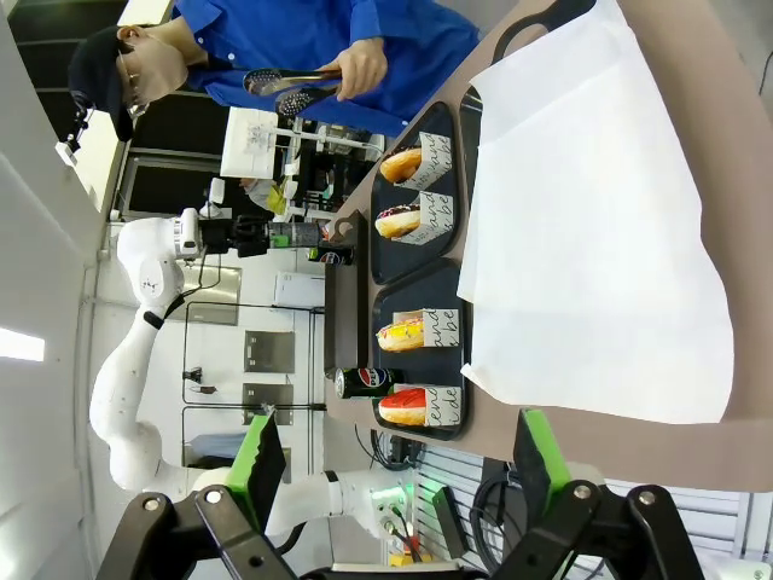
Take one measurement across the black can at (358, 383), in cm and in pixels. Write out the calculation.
True size ≈ 10.2 cm
Edge pixels: (335, 383), (394, 383)
Size in the image = 394 - 335 = 59 px
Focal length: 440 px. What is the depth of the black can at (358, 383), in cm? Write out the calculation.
Distance from the camera = focal length · true size / size in the image = 440 · 10.2 / 59 = 76.1 cm
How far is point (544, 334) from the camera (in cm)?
42.7
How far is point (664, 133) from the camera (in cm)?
28.2
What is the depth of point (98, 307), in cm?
364.8
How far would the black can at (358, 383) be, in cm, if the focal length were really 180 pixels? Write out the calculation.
Distance from the camera = focal length · true size / size in the image = 180 · 10.2 / 59 = 31.1 cm
